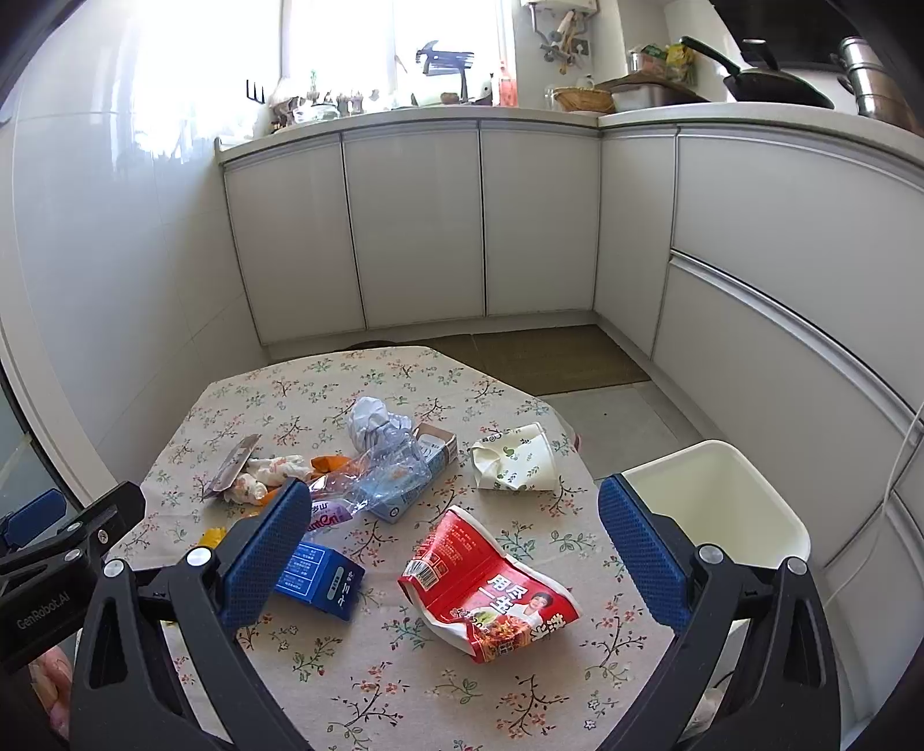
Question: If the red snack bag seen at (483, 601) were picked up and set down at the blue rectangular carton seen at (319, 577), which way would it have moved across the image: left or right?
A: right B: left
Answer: B

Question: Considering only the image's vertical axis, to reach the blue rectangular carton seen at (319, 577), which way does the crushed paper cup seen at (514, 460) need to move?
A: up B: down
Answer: B

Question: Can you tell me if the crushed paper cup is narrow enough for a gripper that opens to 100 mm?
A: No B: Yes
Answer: B

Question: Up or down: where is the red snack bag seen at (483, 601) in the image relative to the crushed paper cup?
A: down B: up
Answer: A

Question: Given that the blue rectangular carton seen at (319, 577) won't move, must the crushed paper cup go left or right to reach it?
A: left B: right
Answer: A

